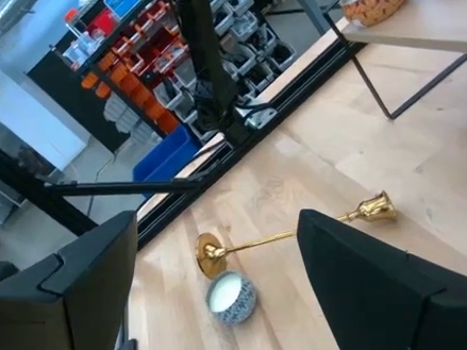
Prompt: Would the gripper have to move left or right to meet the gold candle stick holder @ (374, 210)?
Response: right

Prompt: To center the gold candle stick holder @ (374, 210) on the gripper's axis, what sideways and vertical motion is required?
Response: 19.1 cm to the right and 11.5 cm down

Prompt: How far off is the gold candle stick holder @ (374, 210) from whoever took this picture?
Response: approximately 36.1 cm

